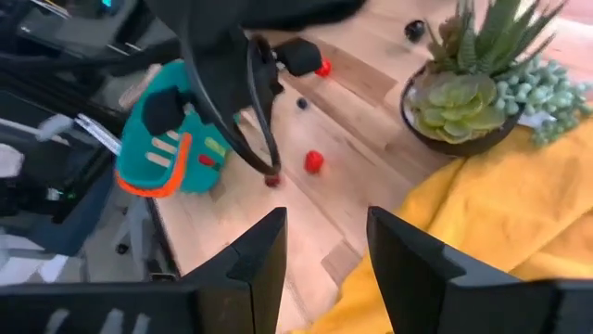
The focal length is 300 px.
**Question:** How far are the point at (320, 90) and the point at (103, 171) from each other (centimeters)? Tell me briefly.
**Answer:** About 59.3 cm.

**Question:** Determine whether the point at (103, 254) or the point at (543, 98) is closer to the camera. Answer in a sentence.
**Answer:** It looks like the point at (543, 98) is nearer.

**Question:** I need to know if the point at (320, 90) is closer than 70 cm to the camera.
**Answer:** yep

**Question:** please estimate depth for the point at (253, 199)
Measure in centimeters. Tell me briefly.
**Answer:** Looks like 42.2 cm.

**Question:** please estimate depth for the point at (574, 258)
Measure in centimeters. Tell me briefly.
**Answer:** 22.9 cm from the camera.

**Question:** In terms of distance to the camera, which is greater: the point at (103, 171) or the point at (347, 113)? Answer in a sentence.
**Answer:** It's the point at (103, 171).

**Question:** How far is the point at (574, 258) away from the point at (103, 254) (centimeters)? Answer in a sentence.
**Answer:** I'd say 260.8 cm.

